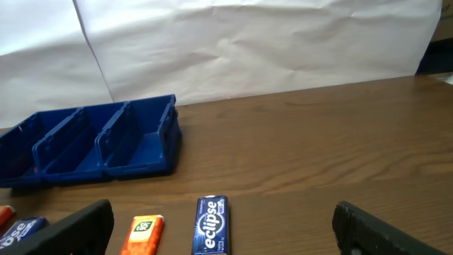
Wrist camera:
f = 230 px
<question>Lateral shift needed to align the end effector with the orange box at [140, 244] in m?</question>
<answer>left by 0.10 m</answer>
<question>For the orange box at [140, 244], give the up-or-down offset from the gripper's boresight in the wrist image. I need it in m.</question>
<answer>down by 0.17 m</answer>
<question>up or down in the picture so the gripper points at the dark blue mint box at [211, 237]</question>
<answer>down</answer>
<question>What's the remaining forward stroke to the orange box at [140, 244] in m?</question>
<answer>about 0.09 m</answer>
<question>Would the gripper have to move left or right to meet the blue tray at [100, 142]?</question>
<answer>left</answer>
